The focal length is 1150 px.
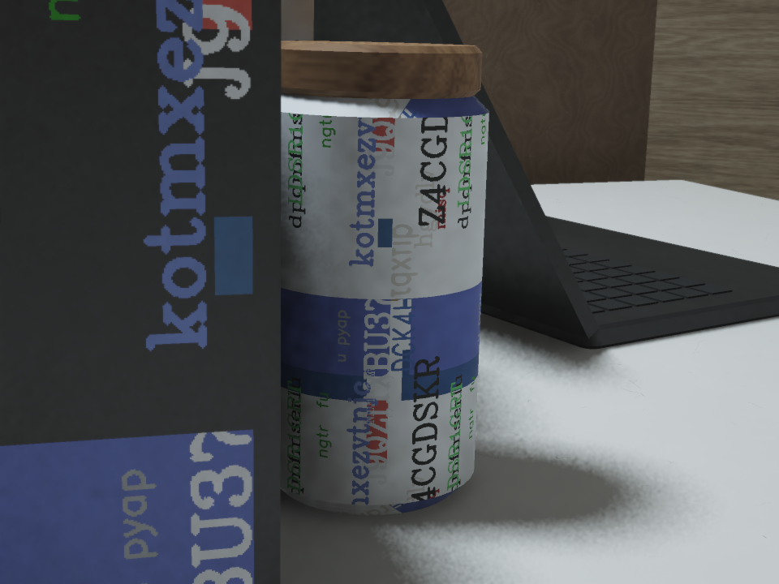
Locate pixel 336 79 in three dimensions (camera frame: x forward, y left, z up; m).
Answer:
(0.329, 0.015, 0.061)

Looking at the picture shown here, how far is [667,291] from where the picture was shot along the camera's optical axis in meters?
0.622

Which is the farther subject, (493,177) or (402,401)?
(493,177)

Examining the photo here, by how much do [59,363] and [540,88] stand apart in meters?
1.033

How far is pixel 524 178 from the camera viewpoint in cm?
50.5

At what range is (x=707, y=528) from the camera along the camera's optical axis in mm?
357

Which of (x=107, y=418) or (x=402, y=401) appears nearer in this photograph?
(x=107, y=418)

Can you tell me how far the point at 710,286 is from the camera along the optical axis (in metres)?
0.636

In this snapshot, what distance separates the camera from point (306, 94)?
33.7 centimetres

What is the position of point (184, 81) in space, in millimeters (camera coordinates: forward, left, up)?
(220, 39, 40)

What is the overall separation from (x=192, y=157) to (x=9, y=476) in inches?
2.87

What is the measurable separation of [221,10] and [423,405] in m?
0.164

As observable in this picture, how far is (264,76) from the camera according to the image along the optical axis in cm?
22.4

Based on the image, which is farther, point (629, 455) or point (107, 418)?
point (629, 455)

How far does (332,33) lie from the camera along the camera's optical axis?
536 mm

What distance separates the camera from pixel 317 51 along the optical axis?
330 millimetres

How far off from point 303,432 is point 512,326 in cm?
25.7
